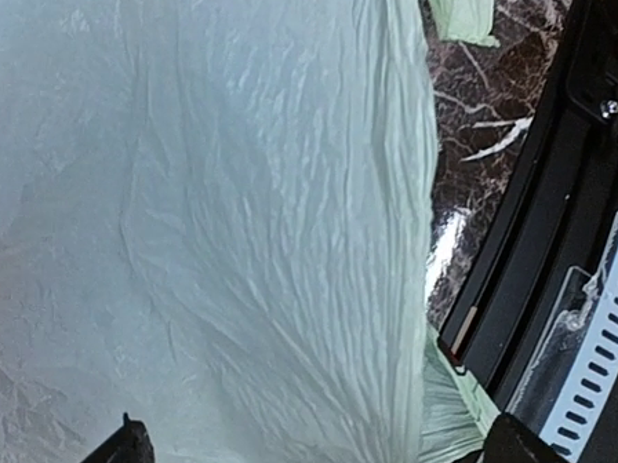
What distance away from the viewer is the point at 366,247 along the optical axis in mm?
86

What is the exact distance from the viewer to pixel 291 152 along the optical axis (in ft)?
0.291

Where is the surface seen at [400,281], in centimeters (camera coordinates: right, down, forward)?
(1.6, 0.9, 8.4)

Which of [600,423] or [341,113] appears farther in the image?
[600,423]

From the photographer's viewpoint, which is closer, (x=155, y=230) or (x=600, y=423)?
(x=155, y=230)

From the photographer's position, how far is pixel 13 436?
148 millimetres

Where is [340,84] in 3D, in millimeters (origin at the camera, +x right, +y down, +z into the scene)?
(6, -28, 87)

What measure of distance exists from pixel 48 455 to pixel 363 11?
0.185 m

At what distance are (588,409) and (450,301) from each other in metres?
0.120

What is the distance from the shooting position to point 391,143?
8.4 centimetres

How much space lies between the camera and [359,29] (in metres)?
0.087

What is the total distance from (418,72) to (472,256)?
184 millimetres

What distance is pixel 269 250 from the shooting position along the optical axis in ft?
0.306

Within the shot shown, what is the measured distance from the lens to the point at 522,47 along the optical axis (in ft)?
0.883

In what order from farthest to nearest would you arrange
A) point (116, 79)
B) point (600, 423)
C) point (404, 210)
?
point (600, 423) → point (116, 79) → point (404, 210)

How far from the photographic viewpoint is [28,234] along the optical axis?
0.411ft

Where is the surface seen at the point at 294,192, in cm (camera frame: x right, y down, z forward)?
(-0.3, -0.7, 8.9)

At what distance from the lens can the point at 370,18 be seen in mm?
87

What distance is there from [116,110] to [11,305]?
76 mm

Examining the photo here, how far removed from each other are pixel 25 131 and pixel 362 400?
0.110m

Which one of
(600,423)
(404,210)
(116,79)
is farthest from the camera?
(600,423)

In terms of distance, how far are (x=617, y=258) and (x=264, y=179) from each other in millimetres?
262

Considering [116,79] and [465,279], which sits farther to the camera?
[465,279]
